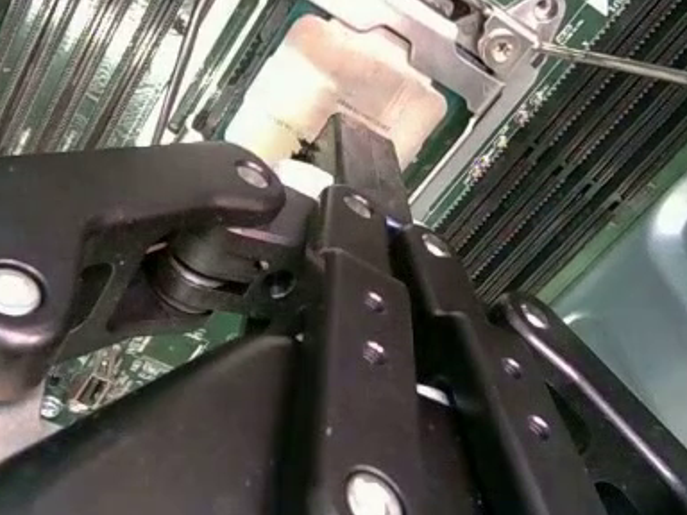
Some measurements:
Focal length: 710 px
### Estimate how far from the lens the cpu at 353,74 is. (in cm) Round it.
16 centimeters, roughly.

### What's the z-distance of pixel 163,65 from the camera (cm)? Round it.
It's 16 centimeters away.

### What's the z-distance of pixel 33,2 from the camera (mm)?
Roughly 150 millimeters from the viewpoint.

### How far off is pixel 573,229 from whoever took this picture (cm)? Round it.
20 centimeters from the camera.

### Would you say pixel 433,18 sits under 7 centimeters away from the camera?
nope

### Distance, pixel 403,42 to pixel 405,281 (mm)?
Looks like 68 millimeters.

